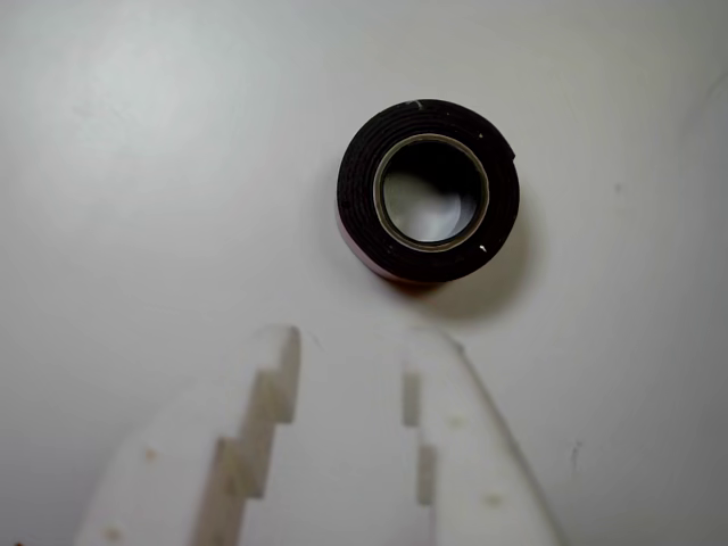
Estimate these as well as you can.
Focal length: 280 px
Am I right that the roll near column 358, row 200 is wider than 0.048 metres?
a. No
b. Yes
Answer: b
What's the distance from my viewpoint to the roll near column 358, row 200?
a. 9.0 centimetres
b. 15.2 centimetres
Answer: b
